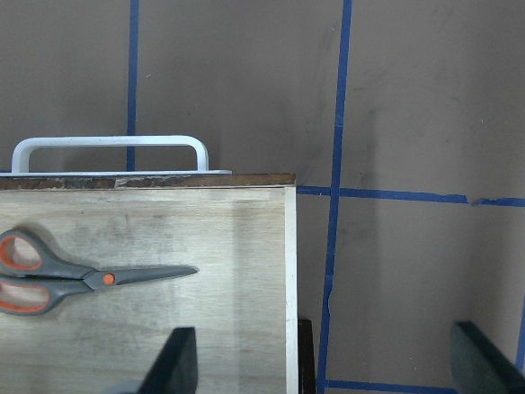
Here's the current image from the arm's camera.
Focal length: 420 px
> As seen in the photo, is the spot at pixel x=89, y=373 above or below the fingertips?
below
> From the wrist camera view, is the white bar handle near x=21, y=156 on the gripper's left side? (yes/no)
yes
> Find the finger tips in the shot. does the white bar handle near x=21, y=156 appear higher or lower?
higher
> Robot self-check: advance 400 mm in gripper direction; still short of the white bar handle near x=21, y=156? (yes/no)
no
